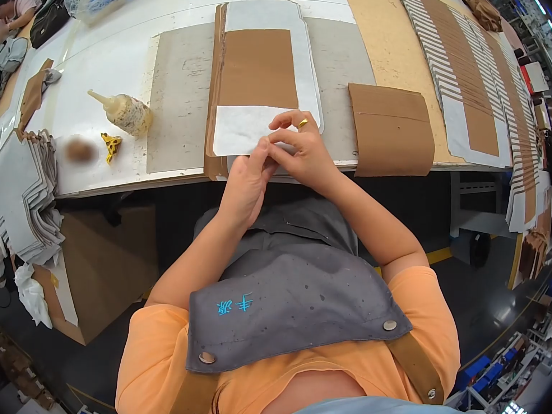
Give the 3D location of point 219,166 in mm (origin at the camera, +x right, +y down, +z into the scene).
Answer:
(-97, -69, 367)

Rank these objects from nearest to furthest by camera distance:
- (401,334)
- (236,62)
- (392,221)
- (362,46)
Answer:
(401,334) → (392,221) → (236,62) → (362,46)

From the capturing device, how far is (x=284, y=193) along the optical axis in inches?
19.97

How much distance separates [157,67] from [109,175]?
0.851 ft

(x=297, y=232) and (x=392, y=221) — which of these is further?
(x=297, y=232)

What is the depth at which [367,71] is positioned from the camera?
393mm

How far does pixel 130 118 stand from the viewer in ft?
1.007

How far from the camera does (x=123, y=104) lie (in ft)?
0.916

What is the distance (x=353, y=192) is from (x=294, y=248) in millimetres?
117

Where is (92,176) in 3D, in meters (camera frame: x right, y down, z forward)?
(-0.410, -0.065, 0.365)

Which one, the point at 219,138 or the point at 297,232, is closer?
the point at 219,138

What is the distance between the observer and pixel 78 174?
1.176 feet

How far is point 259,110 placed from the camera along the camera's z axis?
1.096 feet

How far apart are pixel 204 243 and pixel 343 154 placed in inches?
11.59

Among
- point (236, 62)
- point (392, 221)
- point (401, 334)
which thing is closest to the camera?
point (401, 334)

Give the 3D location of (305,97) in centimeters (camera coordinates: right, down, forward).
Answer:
(5.6, -19.6, 36.1)

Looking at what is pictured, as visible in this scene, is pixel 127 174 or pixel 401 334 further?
pixel 127 174

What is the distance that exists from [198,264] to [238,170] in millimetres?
136

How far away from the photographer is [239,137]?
0.313m

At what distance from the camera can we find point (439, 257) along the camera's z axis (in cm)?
116.5

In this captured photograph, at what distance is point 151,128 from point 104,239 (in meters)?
0.490

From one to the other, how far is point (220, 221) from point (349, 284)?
0.563 feet

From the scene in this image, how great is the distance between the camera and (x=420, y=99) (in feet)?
1.275
